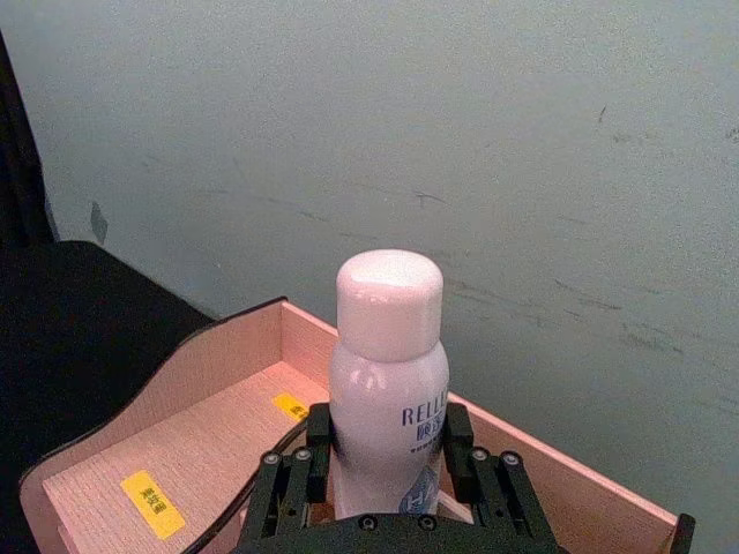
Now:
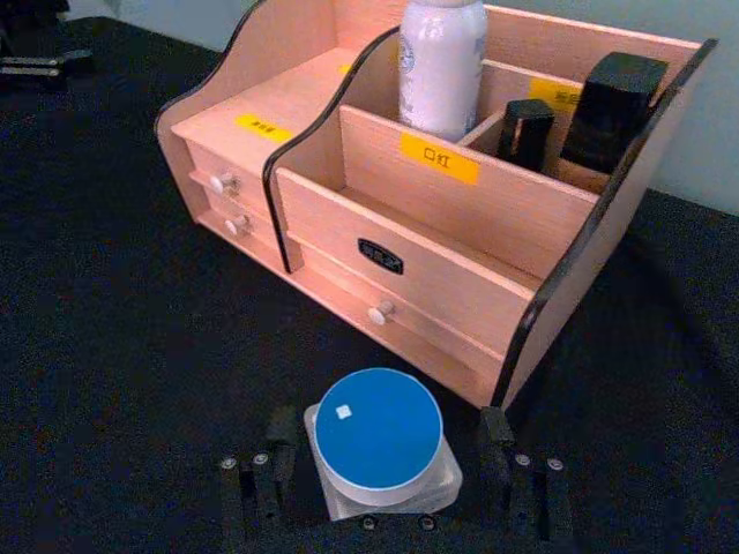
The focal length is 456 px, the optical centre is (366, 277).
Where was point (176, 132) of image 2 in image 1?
[46, 489]
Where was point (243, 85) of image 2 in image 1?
[155, 418]
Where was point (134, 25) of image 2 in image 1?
[113, 255]
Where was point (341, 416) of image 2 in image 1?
out of view
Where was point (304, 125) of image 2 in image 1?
[204, 504]
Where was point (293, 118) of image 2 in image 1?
[196, 486]
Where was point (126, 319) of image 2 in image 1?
out of view
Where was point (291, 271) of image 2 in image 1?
out of view
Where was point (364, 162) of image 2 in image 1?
out of view
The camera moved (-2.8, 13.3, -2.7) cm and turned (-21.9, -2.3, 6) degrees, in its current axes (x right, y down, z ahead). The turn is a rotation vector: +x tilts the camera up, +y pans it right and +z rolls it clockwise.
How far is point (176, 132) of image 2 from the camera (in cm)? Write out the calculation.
Match in image 1: (46, 489)
Lens distortion: small
Without the rotation = (46, 489) rotated by (21.9, 2.3, -6) degrees = (115, 325)
Shift in y = 325 - 132 = 193 px
Pixels from centre = 325 - 277 = 48 px
Depth = (focal length · move down - pixels from centre · move ahead) / shift = (456 · 13.3 - 48 · (-2.7)) / 193 = (6064.8 - (-129.6)) / 193 = 6194.4 / 193 = 32.1 cm
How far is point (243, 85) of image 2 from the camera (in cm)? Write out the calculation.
Match in image 1: (155, 418)
Lens distortion: small
Without the rotation = (155, 418) rotated by (21.9, 2.3, -6) degrees = (193, 258)
Shift in y = 258 - 85 = 173 px
Pixels from centre = 258 - 277 = -19 px
Depth = (focal length · move down - pixels from centre · move ahead) / shift = (456 · 13.3 - (-19) · (-2.7)) / 173 = (6064.8 - 51.3) / 173 = 6013.5 / 173 = 34.8 cm
